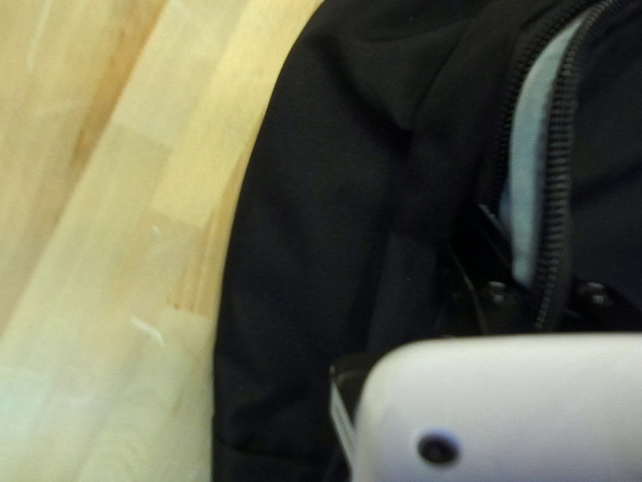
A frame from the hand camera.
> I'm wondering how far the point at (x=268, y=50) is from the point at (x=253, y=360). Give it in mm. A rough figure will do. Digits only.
143
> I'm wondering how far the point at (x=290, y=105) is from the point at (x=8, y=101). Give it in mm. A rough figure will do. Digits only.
108
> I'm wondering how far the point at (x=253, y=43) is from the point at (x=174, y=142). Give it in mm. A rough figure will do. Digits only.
55
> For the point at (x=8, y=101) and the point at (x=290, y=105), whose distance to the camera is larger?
point at (x=290, y=105)
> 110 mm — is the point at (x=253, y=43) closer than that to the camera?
no
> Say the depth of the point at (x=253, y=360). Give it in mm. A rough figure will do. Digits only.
223
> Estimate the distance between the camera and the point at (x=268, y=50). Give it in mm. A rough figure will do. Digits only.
207
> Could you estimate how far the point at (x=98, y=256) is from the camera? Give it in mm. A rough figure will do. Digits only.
195
